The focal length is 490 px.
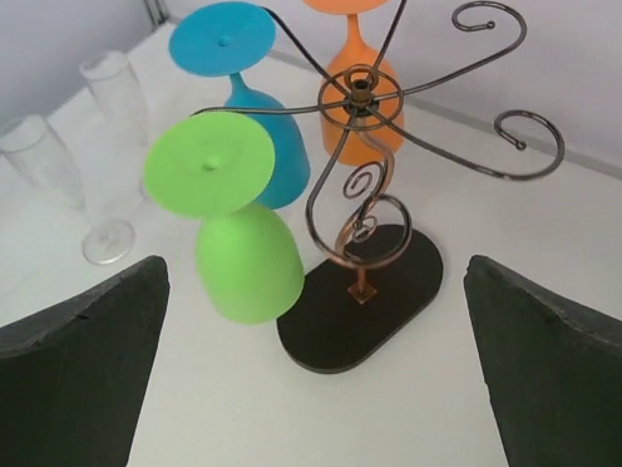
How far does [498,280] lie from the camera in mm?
123

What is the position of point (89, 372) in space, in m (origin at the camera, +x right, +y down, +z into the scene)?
(-0.045, 0.028, 0.102)

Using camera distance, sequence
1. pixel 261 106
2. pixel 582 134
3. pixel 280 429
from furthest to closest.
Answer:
pixel 582 134, pixel 280 429, pixel 261 106

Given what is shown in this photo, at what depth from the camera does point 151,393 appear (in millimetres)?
545

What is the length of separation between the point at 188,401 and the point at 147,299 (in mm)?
444

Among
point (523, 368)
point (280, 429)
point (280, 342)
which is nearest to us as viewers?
point (523, 368)

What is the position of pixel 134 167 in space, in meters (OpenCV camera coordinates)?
(-0.262, -0.098, 0.729)

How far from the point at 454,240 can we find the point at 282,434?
1.009 ft

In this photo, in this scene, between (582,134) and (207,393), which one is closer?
(207,393)

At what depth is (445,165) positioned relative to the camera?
0.69 metres

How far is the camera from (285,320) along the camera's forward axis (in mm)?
564

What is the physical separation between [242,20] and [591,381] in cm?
32.5

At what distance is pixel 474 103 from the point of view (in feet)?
2.43

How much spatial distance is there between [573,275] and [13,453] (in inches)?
24.31

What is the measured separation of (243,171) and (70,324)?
0.18 metres

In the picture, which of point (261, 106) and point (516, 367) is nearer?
point (516, 367)

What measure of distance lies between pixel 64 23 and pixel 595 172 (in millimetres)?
885

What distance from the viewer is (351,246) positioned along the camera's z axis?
1.984 ft

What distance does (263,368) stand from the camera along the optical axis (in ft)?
1.80

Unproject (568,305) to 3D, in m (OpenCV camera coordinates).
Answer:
(0.054, 0.015, 0.101)

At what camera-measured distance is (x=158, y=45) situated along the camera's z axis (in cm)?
89.3

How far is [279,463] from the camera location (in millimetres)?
496

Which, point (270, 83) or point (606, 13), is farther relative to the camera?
point (270, 83)
